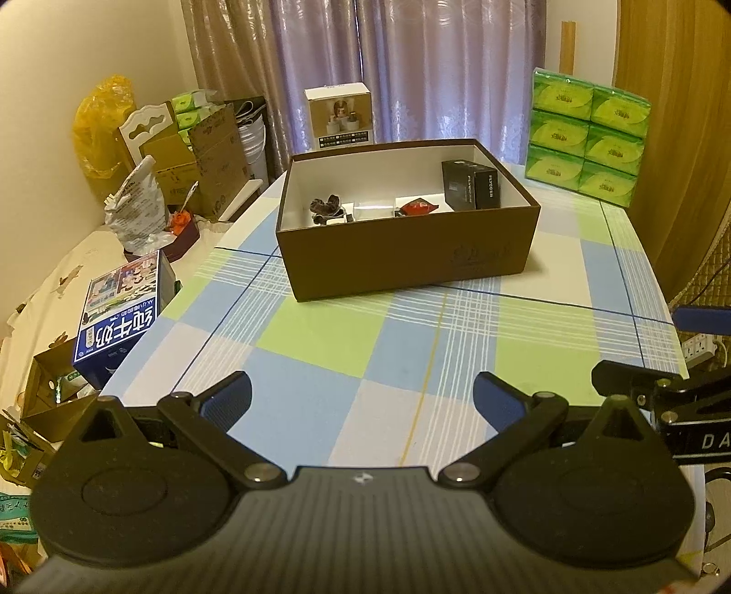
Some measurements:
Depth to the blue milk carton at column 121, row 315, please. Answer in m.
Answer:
0.555 m
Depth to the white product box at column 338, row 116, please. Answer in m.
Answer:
0.653 m
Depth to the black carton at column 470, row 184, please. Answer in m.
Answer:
0.499 m
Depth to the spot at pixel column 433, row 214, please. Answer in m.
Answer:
0.388 m
